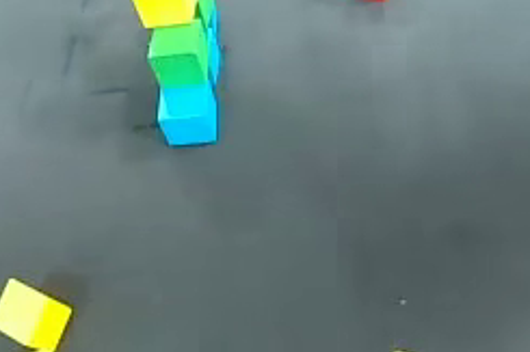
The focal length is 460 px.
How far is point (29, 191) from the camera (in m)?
0.302
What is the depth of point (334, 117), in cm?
28.6
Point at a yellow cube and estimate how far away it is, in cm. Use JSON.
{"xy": [33, 318], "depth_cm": 22.8}
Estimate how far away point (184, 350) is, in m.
0.237
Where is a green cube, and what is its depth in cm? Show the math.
Pixel: (178, 55)
Opposite edges: (148, 55), (206, 51)
Size in the image = √((206 − 148)² + (55 − 51)²) = 58 px
Physical size ≈ 3.4 cm
Depth = focal length × physical size / size in the image = 460 × 3.4 / 58 = 27.0 cm
